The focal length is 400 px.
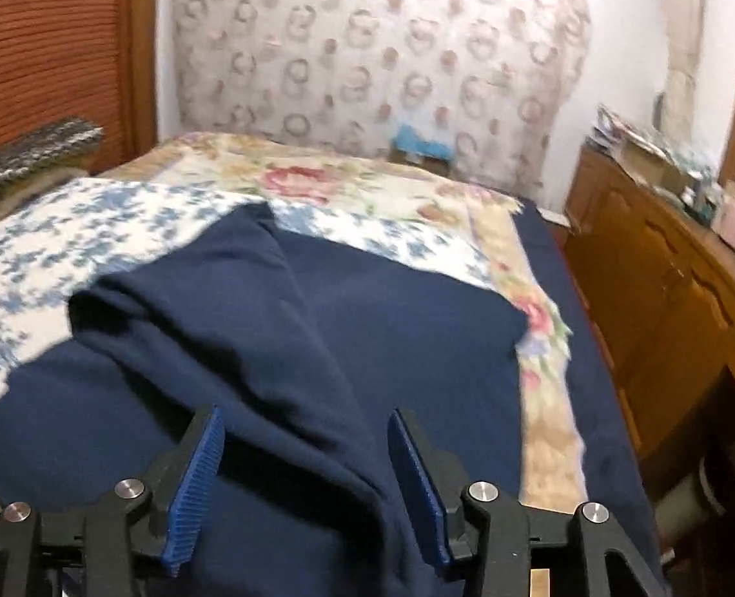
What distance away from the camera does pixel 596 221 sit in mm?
1688

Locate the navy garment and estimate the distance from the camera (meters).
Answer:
[289, 322], 0.216 meters

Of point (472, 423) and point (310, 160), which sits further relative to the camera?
point (310, 160)

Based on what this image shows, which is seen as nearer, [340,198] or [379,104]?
[340,198]

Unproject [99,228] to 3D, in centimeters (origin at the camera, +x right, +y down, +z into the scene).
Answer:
(-27.7, -7.7, 34.4)

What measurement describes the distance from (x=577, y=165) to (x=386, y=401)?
2.269 m

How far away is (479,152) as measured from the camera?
6.534 ft

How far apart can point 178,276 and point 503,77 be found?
207.0 cm

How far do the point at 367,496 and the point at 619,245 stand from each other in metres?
1.723

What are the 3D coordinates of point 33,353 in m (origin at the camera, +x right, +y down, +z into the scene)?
(-0.230, 0.037, 0.202)

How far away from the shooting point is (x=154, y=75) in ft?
6.105

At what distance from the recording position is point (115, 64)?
39.83 inches

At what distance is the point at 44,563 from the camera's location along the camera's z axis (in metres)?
0.045

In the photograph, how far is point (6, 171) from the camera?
12.35 inches

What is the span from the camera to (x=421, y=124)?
198.5 cm

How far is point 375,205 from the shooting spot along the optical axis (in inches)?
45.91

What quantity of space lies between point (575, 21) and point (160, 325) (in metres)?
2.304

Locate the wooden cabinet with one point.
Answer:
(669, 295)

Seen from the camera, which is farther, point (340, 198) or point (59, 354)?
point (340, 198)
